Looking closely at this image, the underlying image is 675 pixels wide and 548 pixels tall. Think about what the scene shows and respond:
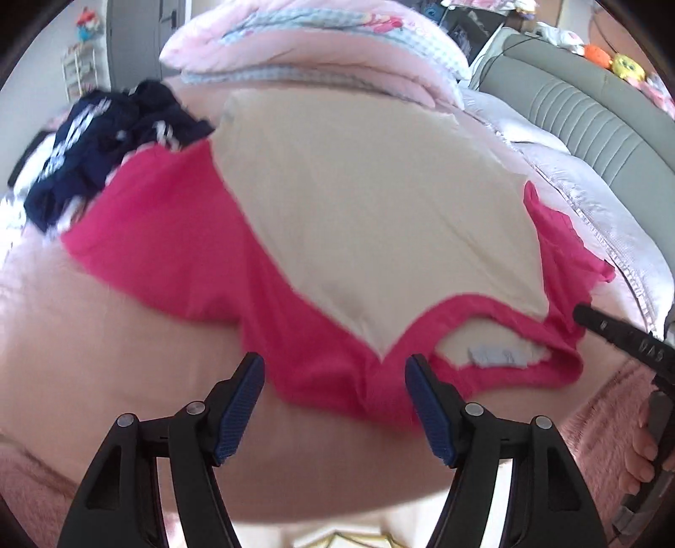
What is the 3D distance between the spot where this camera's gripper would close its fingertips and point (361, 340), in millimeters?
18

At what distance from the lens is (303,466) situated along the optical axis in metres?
0.100

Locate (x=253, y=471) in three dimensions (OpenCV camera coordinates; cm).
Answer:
(-3.8, 8.7, 9.4)

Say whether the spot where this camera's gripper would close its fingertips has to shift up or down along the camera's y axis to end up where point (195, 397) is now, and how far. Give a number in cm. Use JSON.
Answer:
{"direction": "down", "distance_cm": 2.2}

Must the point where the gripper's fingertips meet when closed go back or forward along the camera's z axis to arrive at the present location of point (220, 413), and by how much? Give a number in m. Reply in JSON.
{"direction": "back", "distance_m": 0.063}

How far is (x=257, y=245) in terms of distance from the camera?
0.165 m

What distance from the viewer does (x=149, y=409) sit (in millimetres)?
100

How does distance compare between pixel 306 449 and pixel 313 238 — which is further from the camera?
pixel 313 238

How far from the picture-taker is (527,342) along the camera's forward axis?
0.493 feet

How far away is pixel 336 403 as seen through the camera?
0.390 ft

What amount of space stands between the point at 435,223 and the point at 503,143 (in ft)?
1.563

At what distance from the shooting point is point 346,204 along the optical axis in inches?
7.80

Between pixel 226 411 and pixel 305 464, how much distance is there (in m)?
0.058

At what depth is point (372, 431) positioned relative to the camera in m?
0.113

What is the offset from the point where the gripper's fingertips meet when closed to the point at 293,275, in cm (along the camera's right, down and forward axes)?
(-2.5, -4.1, 2.6)

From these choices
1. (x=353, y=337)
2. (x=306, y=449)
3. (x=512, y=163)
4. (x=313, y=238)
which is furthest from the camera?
(x=512, y=163)

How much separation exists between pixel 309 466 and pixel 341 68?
67.1 centimetres

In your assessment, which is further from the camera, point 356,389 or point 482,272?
point 482,272

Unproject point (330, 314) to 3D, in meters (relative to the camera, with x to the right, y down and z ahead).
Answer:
(-0.002, 0.016, 0.146)

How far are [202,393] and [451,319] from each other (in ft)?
0.486

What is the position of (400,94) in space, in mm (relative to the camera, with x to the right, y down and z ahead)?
(153, -444, 470)

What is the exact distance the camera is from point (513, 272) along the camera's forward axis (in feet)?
0.604

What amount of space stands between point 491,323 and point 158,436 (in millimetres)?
191

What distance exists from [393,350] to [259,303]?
0.257 feet

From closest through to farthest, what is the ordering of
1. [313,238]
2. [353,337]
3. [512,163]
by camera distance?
[353,337], [313,238], [512,163]

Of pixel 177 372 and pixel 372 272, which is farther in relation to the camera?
pixel 372 272

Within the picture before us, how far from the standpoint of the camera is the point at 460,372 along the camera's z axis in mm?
133
